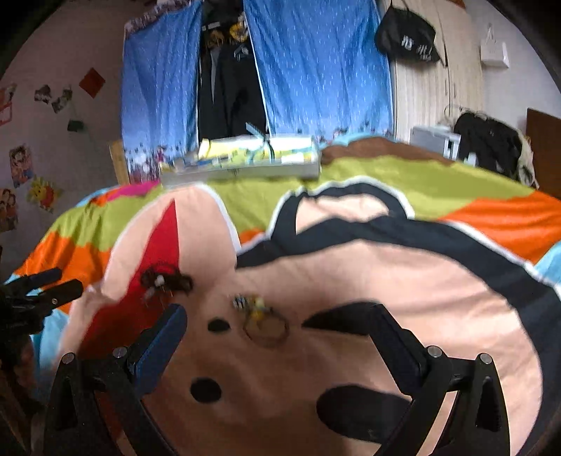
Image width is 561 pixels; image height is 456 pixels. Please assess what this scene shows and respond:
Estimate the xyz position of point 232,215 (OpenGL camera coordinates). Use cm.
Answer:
(-7.6, 4.9, -35.9)

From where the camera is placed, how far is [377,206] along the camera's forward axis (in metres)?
0.35

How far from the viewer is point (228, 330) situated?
0.713 feet

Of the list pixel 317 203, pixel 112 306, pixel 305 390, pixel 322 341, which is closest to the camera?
pixel 305 390

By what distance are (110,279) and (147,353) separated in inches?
14.56

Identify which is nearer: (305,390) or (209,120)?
(305,390)

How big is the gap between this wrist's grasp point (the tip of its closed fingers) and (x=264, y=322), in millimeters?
129

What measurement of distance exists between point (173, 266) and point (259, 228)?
16.1 centimetres

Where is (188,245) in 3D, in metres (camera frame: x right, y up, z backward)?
(-0.155, -0.002, -0.357)

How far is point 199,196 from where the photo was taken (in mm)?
401

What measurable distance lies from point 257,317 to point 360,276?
0.14m

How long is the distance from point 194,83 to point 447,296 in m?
1.32

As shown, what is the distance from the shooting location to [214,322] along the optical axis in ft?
0.74

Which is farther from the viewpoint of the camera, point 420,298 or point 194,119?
point 194,119

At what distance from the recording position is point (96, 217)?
479 mm

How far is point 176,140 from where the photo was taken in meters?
1.06

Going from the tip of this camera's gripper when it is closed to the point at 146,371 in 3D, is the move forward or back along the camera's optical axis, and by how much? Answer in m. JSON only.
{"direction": "back", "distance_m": 0.070}

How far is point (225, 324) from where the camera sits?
224mm

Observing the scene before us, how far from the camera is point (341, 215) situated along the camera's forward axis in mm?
327

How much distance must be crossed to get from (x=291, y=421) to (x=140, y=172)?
155.3 centimetres

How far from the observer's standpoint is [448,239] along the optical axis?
9.66 inches

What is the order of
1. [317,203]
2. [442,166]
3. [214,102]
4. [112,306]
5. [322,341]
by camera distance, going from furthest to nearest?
[214,102], [442,166], [317,203], [112,306], [322,341]

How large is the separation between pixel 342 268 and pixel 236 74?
3.774 ft

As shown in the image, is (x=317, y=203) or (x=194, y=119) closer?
(x=317, y=203)

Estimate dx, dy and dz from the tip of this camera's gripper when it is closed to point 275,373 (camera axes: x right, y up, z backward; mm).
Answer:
(-2, -84, -47)

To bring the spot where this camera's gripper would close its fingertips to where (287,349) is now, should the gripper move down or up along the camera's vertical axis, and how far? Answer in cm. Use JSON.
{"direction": "down", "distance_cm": 7.3}

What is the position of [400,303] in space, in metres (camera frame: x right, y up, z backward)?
(0.146, -0.071, -0.219)
